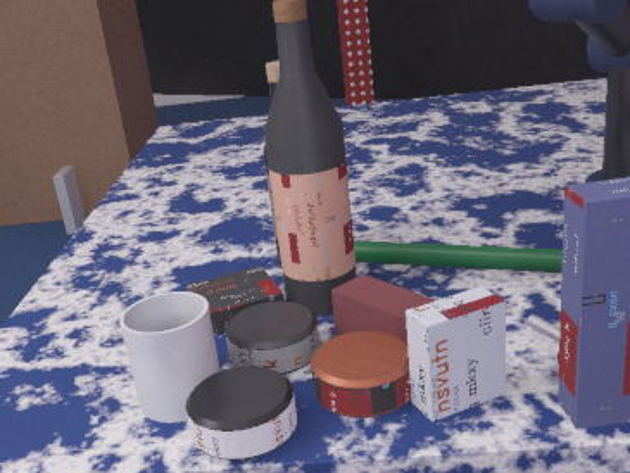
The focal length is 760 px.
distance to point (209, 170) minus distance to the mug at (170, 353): 686 mm
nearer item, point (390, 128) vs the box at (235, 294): the box at (235, 294)
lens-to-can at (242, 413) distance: 563 mm
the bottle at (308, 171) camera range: 707 mm
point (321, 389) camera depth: 607 mm
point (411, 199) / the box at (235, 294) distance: 368 mm
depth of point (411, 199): 1048 mm
